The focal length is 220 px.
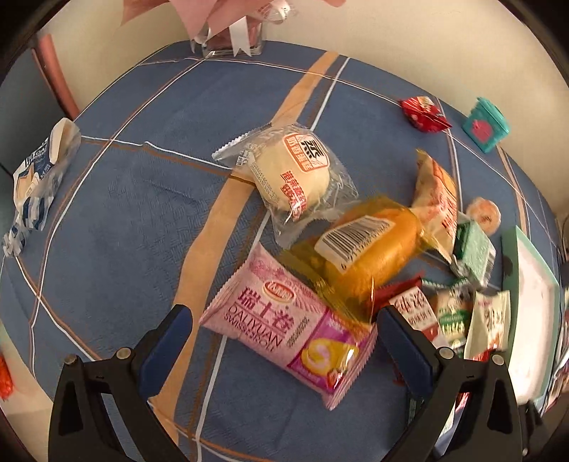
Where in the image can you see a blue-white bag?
(39, 175)

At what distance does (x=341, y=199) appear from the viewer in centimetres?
15.2

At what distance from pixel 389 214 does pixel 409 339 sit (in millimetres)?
86

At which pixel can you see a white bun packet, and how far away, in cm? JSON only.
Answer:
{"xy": [291, 175], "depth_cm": 12.8}

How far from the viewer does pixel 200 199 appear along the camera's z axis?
0.17m

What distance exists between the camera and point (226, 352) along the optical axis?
0.13 meters

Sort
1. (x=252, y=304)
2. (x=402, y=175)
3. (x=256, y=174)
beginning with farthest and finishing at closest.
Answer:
1. (x=402, y=175)
2. (x=256, y=174)
3. (x=252, y=304)

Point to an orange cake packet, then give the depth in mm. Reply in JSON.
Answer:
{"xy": [370, 249], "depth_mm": 116}

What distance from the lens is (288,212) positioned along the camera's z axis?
0.13m

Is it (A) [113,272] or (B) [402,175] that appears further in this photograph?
(B) [402,175]

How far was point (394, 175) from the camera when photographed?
193 mm

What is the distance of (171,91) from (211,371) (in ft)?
1.11

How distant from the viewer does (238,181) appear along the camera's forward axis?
0.17m

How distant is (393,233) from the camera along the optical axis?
0.411ft

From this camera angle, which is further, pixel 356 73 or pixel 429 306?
pixel 356 73

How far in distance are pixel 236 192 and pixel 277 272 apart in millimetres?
82

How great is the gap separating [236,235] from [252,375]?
10.1 centimetres

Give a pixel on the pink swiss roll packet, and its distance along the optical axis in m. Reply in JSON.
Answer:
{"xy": [288, 331], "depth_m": 0.111}

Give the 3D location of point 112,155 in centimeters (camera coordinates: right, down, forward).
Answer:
(-19.8, -10.2, 18.0)

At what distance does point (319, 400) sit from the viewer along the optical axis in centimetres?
12.4

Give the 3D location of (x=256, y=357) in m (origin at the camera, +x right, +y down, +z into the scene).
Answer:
(-0.018, 0.076, 0.133)
